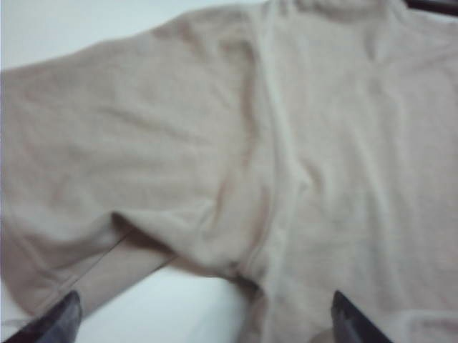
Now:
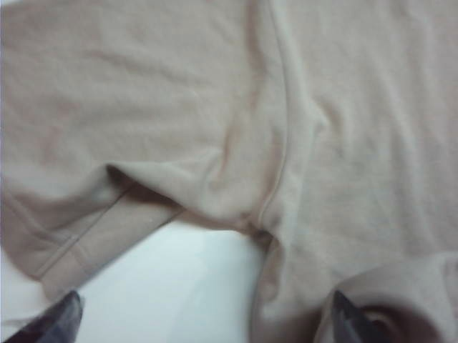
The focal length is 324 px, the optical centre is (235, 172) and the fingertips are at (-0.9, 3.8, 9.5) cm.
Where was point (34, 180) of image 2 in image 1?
[43, 221]
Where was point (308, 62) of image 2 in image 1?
[295, 129]
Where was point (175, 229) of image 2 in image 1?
[167, 274]
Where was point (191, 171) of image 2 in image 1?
[187, 220]
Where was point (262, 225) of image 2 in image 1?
[249, 275]
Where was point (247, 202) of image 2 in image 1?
[236, 252]
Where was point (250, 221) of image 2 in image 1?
[238, 270]
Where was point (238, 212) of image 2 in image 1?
[227, 261]
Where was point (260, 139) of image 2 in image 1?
[250, 195]
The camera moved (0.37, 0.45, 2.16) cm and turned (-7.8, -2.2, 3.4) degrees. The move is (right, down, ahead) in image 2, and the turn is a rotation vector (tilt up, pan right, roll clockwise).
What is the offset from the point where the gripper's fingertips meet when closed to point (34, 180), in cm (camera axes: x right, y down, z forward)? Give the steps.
Match in image 1: (43, 221)
Lens distortion: small
With the camera's turn undone = (43, 221) rotated by (7.8, 2.2, -3.4) degrees = (64, 186)
Parallax in x = 64 - 34 = 30 px
Pixels from centre = 64 - 235 = -171 px
Depth = (focal length * move right - pixels from centre * move ahead) / parallax = (324 * 0.37 - (-171) * 2.16) / 30 = (119.88 - (-369.36)) / 30 = 489.24 / 30 = 16.3 cm
Right of the camera = (x - centre x) * depth / focal length = (34 - 235) * 16.3 / 324 = -10.1 cm
Down from the camera = (y - centre y) * depth / focal length = (180 - 172) * 16.3 / 324 = 0.4 cm
Offset = (right, down, depth) - fingertips = (-10.1, 0.4, 16.3) - (-0.9, 3.8, 9.5) = (-9.2, -3.4, 6.8) cm
If I closed now, would that point be between the fingertips? no
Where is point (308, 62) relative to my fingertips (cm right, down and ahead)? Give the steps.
Match in image 1: (295, 129)
Lens distortion: small
With the camera's turn undone = (295, 129) rotated by (7.8, 2.2, -3.4) degrees = (306, 78)
Parallax in y = 78 - 62 = 16 px
Pixels from centre = 78 - 172 = -94 px
Depth = (focal length * move down - pixels from centre * move ahead) / parallax = (324 * 0.45 - (-94) * 2.16) / 16 = (145.8 - (-203.04)) / 16 = 348.84 / 16 = 21.8 cm
Right of the camera = (x - centre x) * depth / focal length = (308 - 235) * 21.8 / 324 = 4.9 cm
Down from the camera = (y - centre y) * depth / focal length = (62 - 172) * 21.8 / 324 = -7.4 cm
Offset = (right, down, depth) - fingertips = (4.9, -7.4, 21.8) - (-0.9, 3.8, 9.5) = (5.8, -11.2, 12.3) cm
If I closed now, would that point be between the fingertips? no
